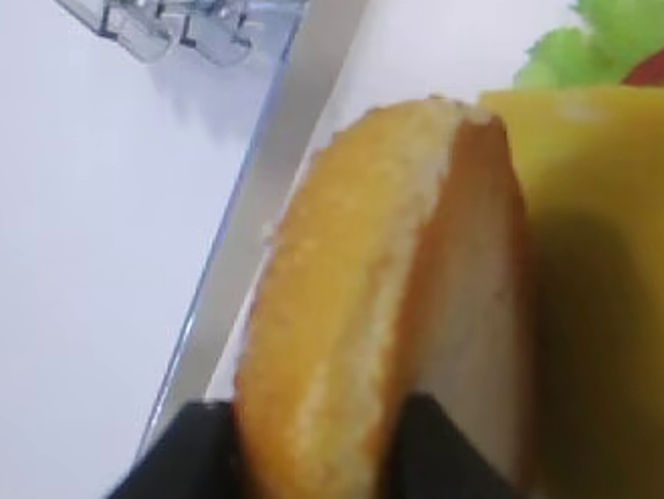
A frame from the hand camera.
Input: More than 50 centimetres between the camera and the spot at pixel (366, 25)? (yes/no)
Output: No
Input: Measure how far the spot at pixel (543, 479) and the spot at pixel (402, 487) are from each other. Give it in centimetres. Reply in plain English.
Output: As the crow flies, the spot at pixel (543, 479) to the spot at pixel (402, 487) is 5.8 centimetres.
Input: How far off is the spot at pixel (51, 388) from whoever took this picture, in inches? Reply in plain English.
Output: In this image, the depth of the spot at pixel (51, 388) is roughly 15.7 inches.
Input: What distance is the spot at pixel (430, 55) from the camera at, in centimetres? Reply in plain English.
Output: Looking through the camera, the spot at pixel (430, 55) is about 24.5 centimetres away.
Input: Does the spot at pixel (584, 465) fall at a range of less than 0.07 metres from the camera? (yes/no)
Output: No
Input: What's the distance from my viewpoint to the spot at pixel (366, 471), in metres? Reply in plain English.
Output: The camera sees the spot at pixel (366, 471) at a depth of 0.098 metres.
